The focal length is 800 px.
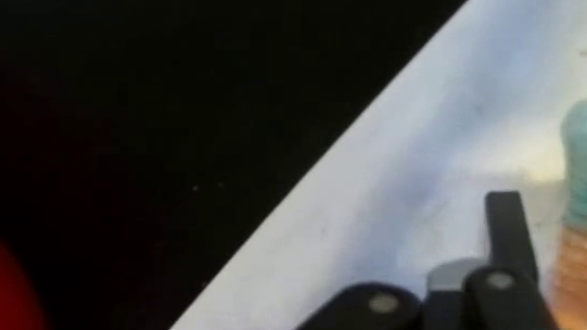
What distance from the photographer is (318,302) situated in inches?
7.35

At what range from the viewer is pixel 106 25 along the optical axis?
6.70 inches

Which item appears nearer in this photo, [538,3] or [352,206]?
[538,3]

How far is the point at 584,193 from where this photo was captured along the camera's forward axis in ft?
0.54

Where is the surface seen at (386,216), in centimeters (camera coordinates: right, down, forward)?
(2.1, 1.1, 17.6)

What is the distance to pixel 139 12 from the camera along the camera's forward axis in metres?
0.17

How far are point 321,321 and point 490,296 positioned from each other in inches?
1.02

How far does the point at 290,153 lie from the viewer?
0.571 feet

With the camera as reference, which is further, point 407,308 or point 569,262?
point 569,262

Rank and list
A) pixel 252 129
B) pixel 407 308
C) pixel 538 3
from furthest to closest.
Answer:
pixel 252 129
pixel 538 3
pixel 407 308

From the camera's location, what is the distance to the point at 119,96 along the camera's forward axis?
0.575 ft

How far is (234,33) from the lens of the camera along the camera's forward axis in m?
0.17

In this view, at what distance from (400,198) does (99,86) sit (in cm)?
6.7

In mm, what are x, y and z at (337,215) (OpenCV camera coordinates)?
(10, 11, 178)

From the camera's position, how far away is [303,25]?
0.16 metres

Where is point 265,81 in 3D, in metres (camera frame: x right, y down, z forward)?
(-0.005, -0.017, 0.169)

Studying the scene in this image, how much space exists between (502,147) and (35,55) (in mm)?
98

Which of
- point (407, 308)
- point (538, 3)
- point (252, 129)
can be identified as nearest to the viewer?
point (407, 308)

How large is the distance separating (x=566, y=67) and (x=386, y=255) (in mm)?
58

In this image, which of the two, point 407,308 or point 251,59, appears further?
point 251,59

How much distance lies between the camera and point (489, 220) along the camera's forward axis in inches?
5.78

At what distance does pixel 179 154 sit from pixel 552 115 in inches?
3.16

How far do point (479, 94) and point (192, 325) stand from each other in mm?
86
